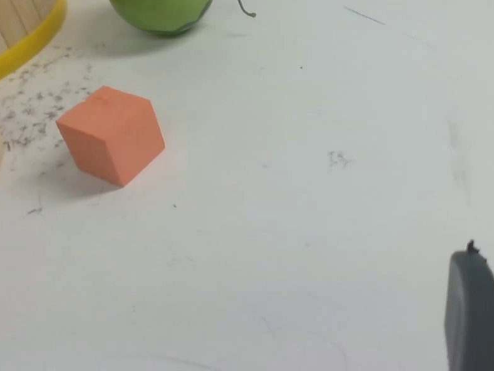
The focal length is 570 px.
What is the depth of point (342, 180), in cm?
30.0
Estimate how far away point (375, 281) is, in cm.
25.5
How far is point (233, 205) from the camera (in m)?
0.294
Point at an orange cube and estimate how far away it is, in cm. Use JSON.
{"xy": [109, 128], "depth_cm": 29.3}
